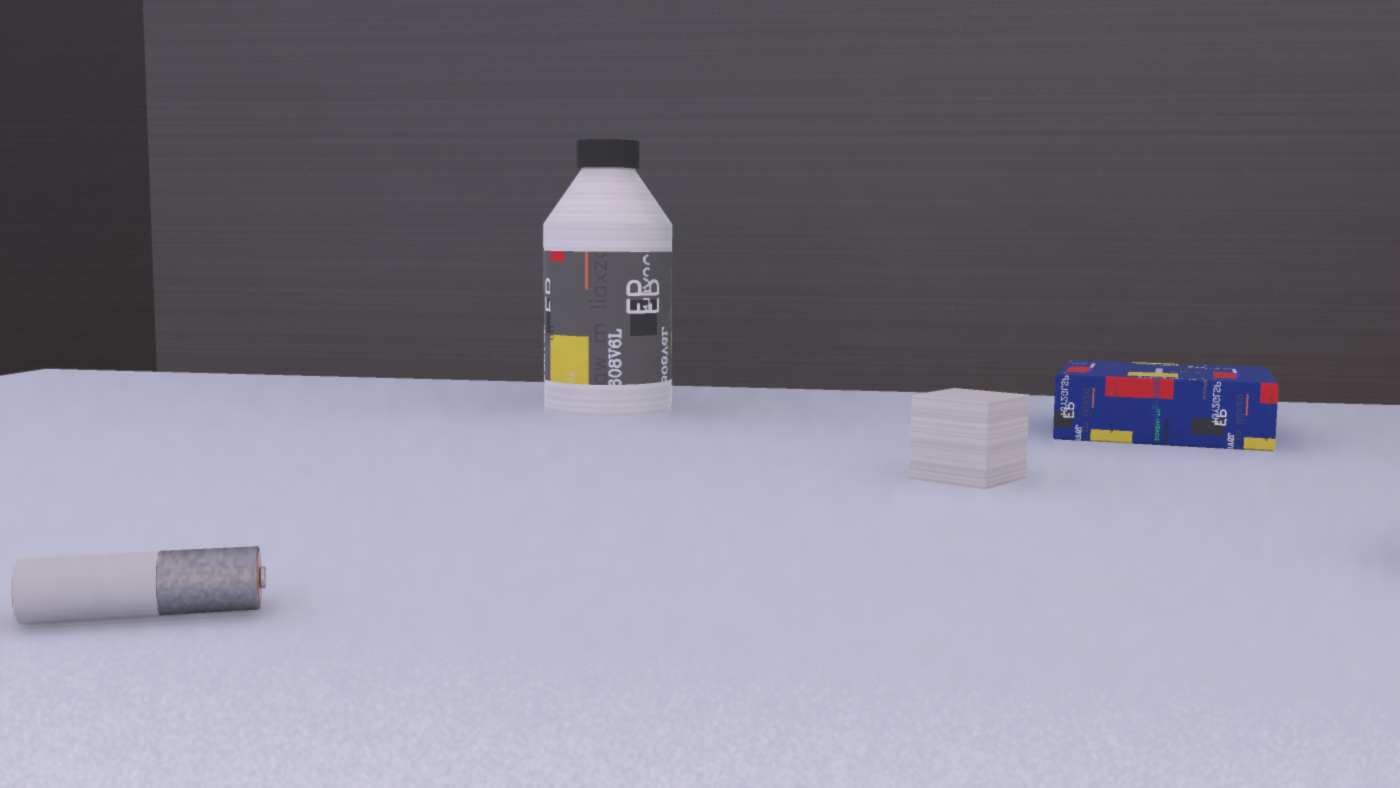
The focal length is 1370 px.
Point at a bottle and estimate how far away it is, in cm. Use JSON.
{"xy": [607, 290], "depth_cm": 63.1}
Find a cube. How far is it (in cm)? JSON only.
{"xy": [969, 437], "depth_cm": 46.5}
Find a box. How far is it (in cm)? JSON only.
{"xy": [1166, 404], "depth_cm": 56.2}
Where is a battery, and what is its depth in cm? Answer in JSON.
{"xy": [137, 584], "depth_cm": 29.6}
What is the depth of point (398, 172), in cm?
93.0
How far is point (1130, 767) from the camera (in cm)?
22.2
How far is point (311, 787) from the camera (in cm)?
21.1
